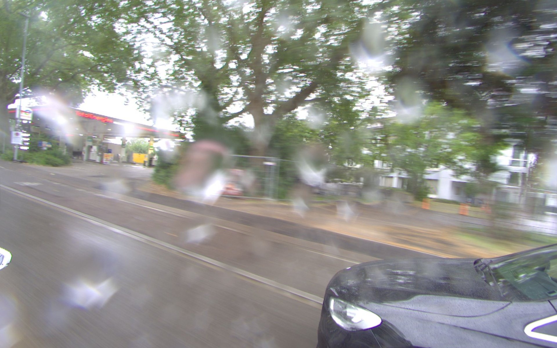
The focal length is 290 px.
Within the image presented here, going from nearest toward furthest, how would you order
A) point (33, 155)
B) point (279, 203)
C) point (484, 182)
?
1. point (484, 182)
2. point (279, 203)
3. point (33, 155)

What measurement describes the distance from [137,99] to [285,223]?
27.7 metres

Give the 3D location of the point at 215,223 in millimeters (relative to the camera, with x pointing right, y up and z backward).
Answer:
(-1772, -1099, -7878)

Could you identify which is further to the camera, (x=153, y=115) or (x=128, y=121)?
(x=128, y=121)

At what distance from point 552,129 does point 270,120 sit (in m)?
11.2

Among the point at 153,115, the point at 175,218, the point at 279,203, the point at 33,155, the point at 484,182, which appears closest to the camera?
the point at 175,218

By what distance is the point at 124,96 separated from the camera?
88.5ft

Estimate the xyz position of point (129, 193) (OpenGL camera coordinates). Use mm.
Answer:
(-6238, -474, -11874)

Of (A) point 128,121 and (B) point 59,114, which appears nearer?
(B) point 59,114

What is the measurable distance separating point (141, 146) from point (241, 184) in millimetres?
70954

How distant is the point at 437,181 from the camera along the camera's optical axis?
39.0m

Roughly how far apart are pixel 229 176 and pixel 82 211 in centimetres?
752

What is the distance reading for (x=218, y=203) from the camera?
12048 mm

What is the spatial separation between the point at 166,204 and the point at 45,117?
38.3 m

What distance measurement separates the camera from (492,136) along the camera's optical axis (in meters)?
9.07

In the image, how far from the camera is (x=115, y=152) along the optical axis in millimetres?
60000

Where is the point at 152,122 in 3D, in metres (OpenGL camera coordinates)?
(-13.67, 6.13, -30.79)

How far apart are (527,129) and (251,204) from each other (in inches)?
360

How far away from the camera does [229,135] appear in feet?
46.3

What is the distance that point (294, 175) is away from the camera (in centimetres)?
1525

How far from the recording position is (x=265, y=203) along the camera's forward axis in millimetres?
12412

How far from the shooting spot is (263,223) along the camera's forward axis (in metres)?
8.32

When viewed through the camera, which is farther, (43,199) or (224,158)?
(224,158)
